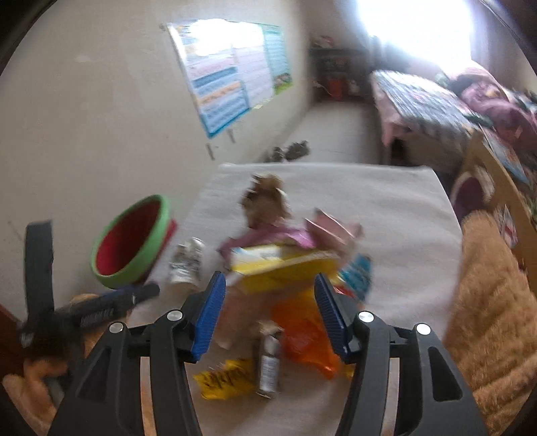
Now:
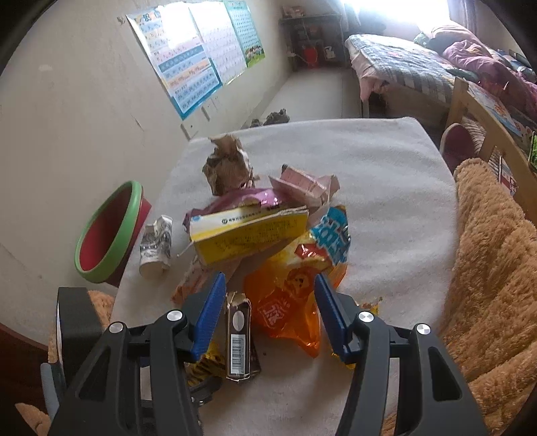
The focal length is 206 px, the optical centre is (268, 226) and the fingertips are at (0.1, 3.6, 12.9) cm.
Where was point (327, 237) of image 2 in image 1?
[352, 281]
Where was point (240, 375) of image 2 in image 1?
[269, 392]
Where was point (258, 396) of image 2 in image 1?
[274, 412]
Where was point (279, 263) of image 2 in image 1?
[310, 298]
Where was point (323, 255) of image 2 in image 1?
[350, 295]
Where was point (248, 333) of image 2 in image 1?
[279, 357]
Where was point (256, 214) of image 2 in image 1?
[292, 253]
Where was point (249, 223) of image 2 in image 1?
[287, 262]
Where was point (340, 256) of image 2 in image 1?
[360, 296]
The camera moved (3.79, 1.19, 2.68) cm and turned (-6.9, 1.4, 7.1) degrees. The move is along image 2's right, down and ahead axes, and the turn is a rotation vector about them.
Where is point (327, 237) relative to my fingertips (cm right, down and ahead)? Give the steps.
Match in image 1: (352, 281)
Lens distortion: too large to triangulate
Depth by eye ≈ 17.3 cm
Right of the camera ≈ 5.1 cm
Down from the camera ≈ 1.0 cm
Offset = (right, down, depth) - fingertips = (5.1, 1.0, 17.3) - (0.1, 3.6, 12.9) = (5.0, -2.6, 4.4) cm
Would the fingertips close on that exact spot? no
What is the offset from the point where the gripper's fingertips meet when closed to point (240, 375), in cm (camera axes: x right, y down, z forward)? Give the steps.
Match in image 1: (269, 392)
Lens distortion: too large to triangulate
Depth by eye ≈ 13.4 cm
Right of the camera ≈ -2.3 cm
Down from the camera ≈ 12.1 cm
Offset = (right, down, depth) - fingertips = (-2.3, 12.1, 13.4) - (0.1, 3.6, 12.9) = (-2.4, 8.5, 0.5) cm
Would the fingertips close on that exact spot? no
